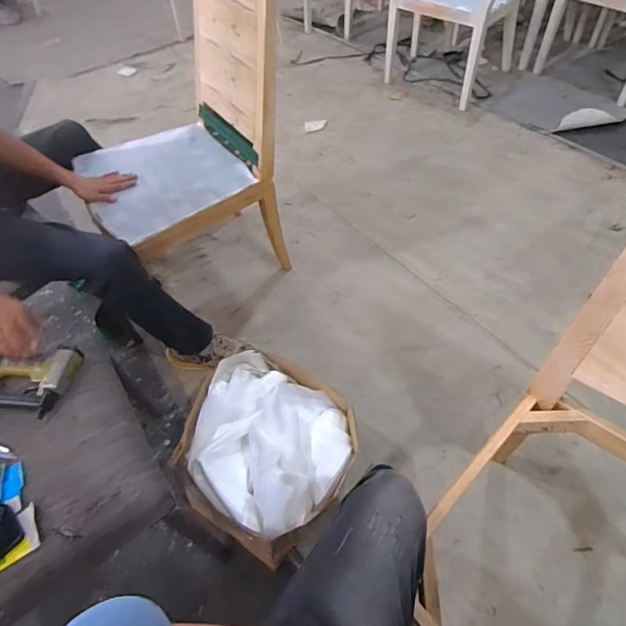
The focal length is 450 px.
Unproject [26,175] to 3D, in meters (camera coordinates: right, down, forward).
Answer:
(-0.783, -0.378, 1.237)

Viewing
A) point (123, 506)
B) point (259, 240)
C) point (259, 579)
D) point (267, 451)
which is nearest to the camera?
point (123, 506)

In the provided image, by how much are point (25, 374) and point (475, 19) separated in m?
2.19

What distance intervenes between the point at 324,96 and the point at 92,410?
2075 millimetres

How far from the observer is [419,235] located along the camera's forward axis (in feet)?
5.66

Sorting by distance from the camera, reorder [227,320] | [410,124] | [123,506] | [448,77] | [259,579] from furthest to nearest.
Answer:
[448,77] → [410,124] → [227,320] → [259,579] → [123,506]

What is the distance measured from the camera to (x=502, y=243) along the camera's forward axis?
170.4 centimetres

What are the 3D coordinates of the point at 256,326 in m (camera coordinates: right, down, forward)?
(-0.189, 0.042, 1.516)

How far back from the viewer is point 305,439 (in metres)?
1.02

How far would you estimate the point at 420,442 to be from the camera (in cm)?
124.3

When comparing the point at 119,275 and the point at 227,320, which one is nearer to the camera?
the point at 119,275

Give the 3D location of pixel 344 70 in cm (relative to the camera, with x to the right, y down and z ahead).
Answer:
(17.8, -137.5, 252.2)

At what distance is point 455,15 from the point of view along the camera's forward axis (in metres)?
2.05

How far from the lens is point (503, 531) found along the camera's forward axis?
1072mm

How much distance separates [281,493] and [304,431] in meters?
0.15

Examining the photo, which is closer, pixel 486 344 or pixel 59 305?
pixel 486 344

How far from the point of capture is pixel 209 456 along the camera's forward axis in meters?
1.01

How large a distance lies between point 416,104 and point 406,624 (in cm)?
229.0

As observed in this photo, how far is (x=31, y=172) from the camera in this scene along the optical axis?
1240 mm

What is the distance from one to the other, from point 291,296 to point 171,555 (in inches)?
33.14

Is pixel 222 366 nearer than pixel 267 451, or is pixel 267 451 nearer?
pixel 267 451

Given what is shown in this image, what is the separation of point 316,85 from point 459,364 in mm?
1816

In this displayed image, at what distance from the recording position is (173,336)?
127.6 centimetres
